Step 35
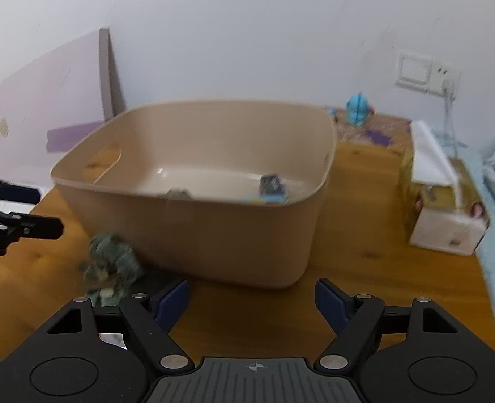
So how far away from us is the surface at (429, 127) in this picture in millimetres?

575

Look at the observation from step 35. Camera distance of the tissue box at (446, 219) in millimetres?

238

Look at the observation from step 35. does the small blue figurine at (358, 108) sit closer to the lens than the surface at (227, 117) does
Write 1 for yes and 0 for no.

0

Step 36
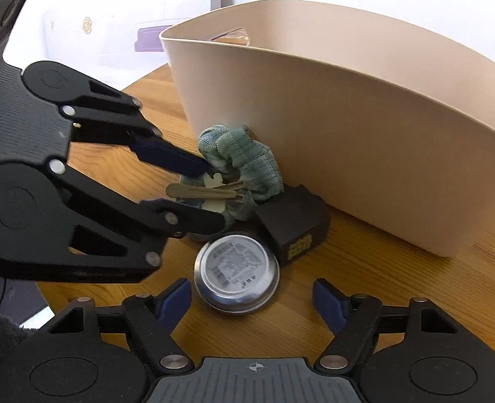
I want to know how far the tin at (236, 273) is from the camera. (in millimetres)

157

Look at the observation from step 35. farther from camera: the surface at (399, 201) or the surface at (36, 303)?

surface at (399, 201)

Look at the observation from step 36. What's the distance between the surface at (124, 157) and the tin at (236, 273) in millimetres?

197

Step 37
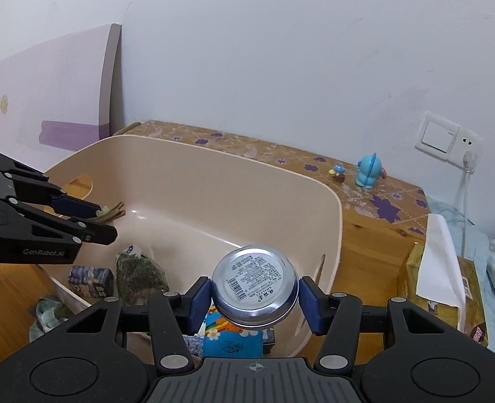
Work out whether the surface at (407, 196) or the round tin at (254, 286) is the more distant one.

surface at (407, 196)

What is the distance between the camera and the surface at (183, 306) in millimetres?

96

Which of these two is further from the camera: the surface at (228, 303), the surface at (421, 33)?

surface at (421, 33)

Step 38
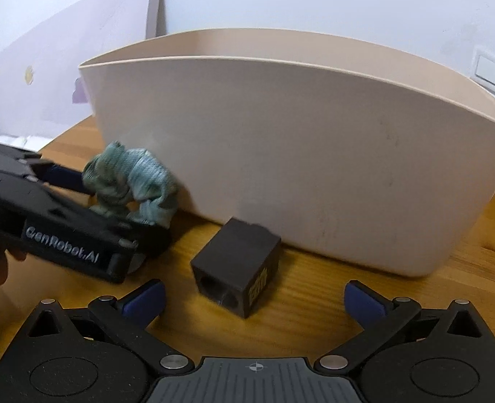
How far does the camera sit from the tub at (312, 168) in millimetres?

123

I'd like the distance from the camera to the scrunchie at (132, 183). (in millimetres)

158

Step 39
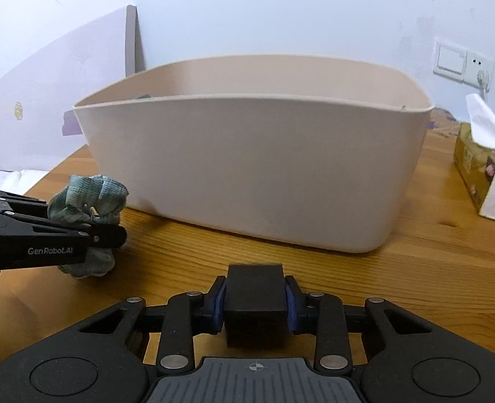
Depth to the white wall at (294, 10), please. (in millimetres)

514

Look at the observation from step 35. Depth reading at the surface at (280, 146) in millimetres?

356

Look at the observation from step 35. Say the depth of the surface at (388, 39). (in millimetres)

483

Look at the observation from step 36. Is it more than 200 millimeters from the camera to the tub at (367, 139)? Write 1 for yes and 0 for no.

0

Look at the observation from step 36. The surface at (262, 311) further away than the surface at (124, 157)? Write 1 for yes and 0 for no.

0

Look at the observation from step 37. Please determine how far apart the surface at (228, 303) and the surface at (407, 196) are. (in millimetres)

518

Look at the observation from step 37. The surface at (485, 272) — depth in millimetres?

359

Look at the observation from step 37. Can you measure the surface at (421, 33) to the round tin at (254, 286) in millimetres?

575

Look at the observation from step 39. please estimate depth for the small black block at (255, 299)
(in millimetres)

114

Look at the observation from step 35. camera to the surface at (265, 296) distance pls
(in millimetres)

248

